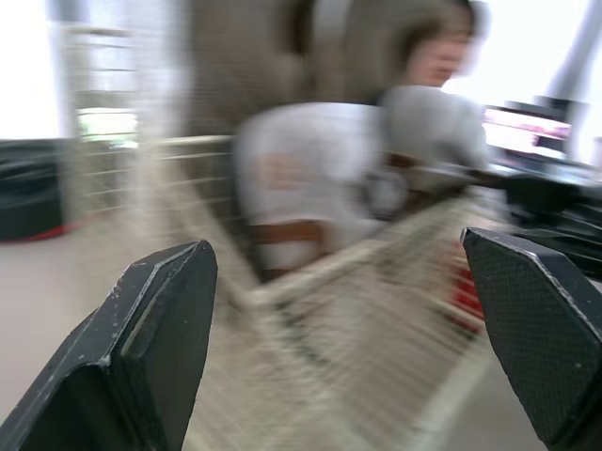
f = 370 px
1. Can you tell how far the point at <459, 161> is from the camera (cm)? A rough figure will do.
roughly 25 cm
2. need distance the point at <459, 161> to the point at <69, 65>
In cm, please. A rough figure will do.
roughly 24 cm
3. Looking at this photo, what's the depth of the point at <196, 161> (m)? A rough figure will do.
roughly 0.17 m
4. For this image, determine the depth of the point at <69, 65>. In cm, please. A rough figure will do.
roughly 21 cm
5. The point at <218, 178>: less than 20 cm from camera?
yes
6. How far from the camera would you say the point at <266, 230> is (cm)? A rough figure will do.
roughly 17 cm
